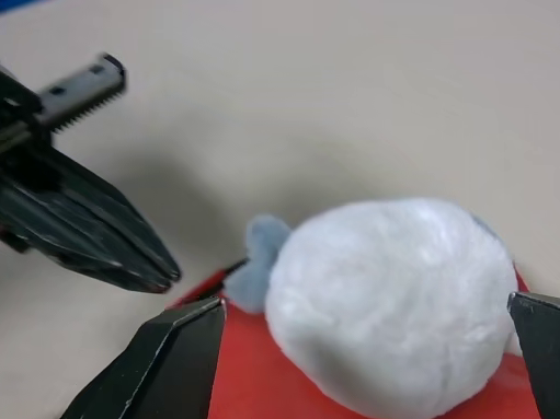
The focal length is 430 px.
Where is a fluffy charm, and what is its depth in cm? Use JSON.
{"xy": [381, 295], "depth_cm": 11.8}
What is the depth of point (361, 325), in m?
0.117
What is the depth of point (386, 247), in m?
0.126
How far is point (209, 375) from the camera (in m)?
0.091
